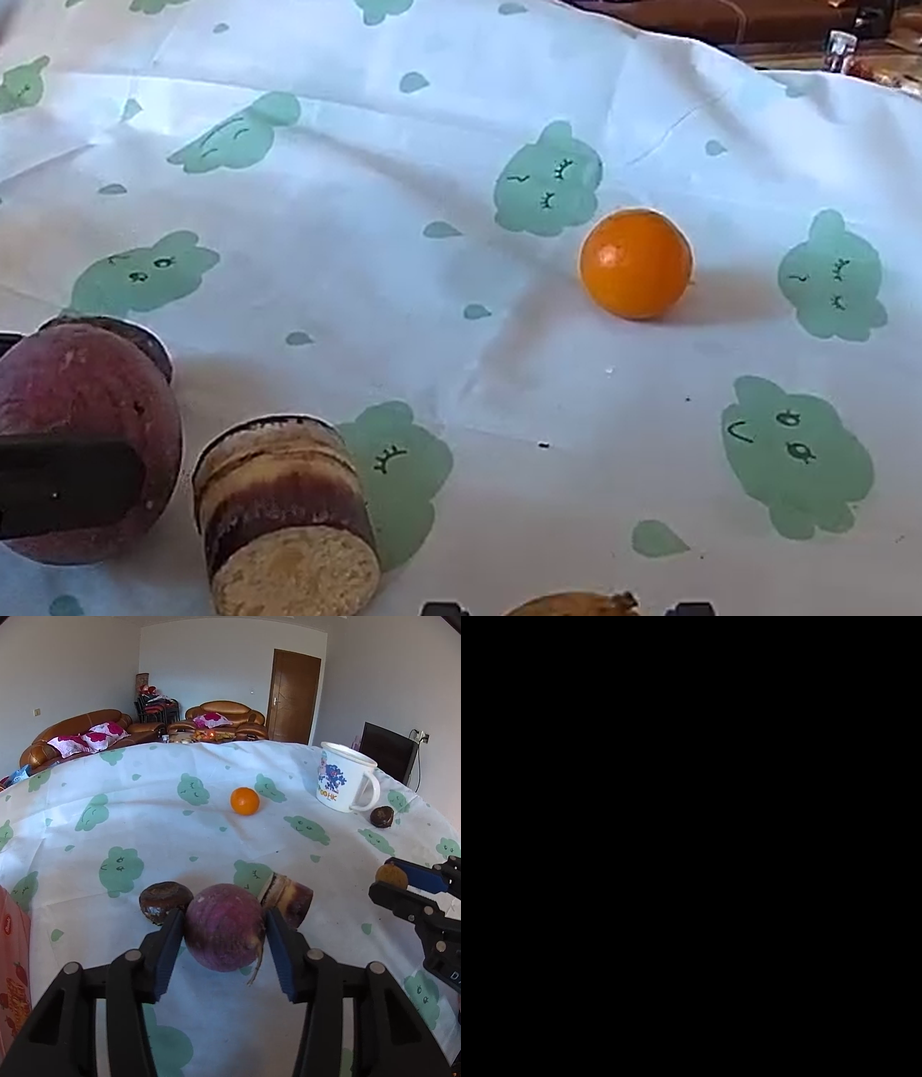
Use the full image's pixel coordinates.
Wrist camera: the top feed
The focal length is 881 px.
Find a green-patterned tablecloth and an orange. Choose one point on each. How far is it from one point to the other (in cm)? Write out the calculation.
Green-patterned tablecloth: pixel (407, 162), depth ~ 35.9 cm
Orange: pixel (636, 265), depth ~ 27.6 cm
Offset in the image plane ~ 10.6 cm
Depth offset = 35.9 - 27.6 = 8.3 cm
Distance = sqrt(offset in the image plane**2 + depth offset**2) = sqrt(10.6**2 + 8.3**2) = 13.5 cm
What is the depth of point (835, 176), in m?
0.336
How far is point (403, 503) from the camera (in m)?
0.208
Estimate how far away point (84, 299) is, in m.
0.262
